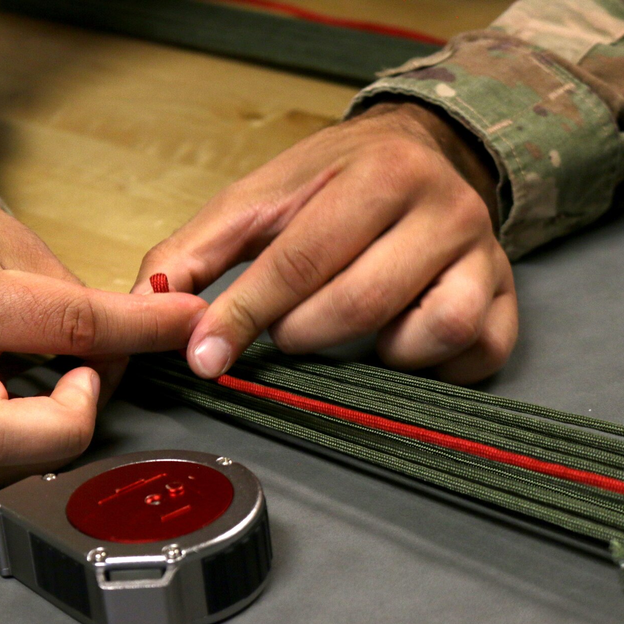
Longest visible extent of the red plastic insert on tape measure in centimeters? Just the number.
4.7
